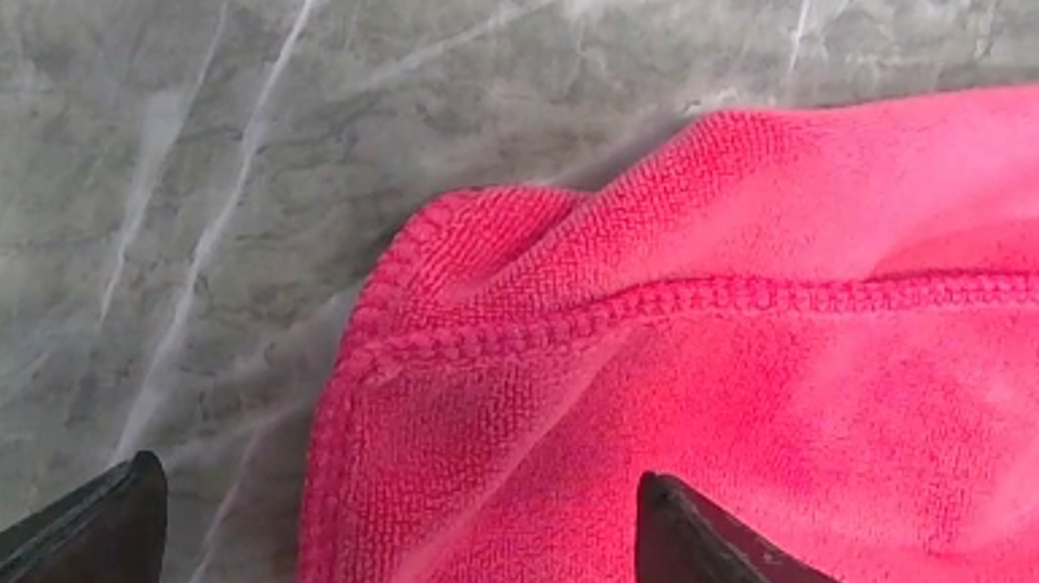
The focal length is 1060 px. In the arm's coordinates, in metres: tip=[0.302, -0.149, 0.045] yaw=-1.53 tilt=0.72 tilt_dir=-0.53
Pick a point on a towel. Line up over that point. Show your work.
Towel: pixel (967, 344)
Spot straight below the gripper: (367, 462)
Offset right in the picture ≈ 0.117 m
Offset up in the picture ≈ 0.007 m
Picture right, in the arm's axes = (cos(yaw), sin(yaw)) = (cos(-1.53), sin(-1.53)) = (0.041, -0.999)
Picture up, in the arm's axes = (-sin(yaw), cos(yaw)) = (0.999, 0.041)
Move = offset right × picture right + offset up × picture up = 0.117 × (0.041, -0.999) + 0.007 × (0.999, 0.041) = (0.012, -0.117) m
Target = tip + move = (0.302, -0.149) + (0.012, -0.117) = (0.314, -0.266) m
Distance to move = √(0.012² + (-0.117)²) = 0.118 m
Lined up before the move (within 0.02 m)? 0.118 ≥ 0.02, so no
